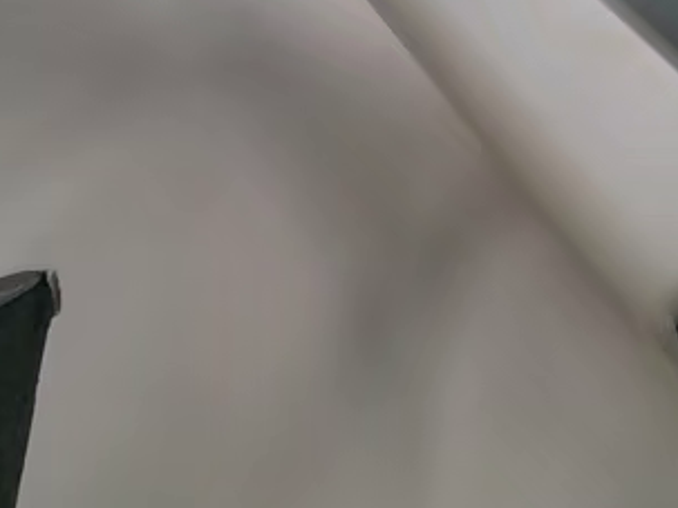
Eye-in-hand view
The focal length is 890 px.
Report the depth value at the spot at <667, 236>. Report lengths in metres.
0.095 metres
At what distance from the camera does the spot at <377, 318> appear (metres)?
0.241 metres
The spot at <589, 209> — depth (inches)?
3.9 inches
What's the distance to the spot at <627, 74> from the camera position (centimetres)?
10.3 centimetres
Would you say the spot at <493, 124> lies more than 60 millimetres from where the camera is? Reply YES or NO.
YES
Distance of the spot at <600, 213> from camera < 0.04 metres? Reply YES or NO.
NO
